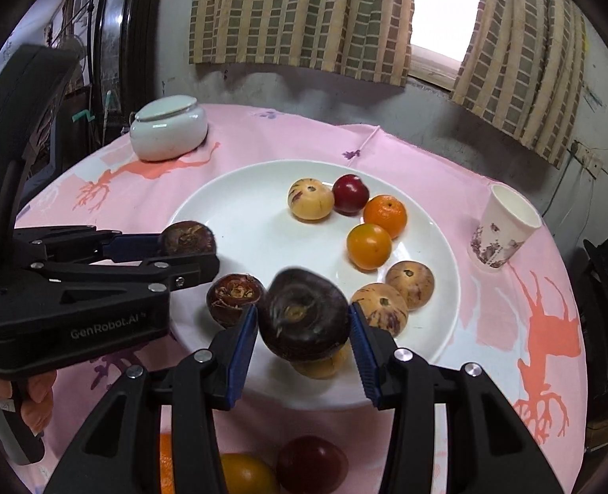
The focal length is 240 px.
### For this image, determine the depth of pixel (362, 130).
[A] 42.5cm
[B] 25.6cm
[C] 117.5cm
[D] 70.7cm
[A]

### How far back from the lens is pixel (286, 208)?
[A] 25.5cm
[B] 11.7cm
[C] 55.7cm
[A]

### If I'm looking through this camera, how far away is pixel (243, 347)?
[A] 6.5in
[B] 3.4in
[B]

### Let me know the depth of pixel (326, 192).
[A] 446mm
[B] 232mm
[B]

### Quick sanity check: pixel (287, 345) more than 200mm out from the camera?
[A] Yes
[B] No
[B]

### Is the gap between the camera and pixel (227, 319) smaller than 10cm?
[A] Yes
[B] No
[B]

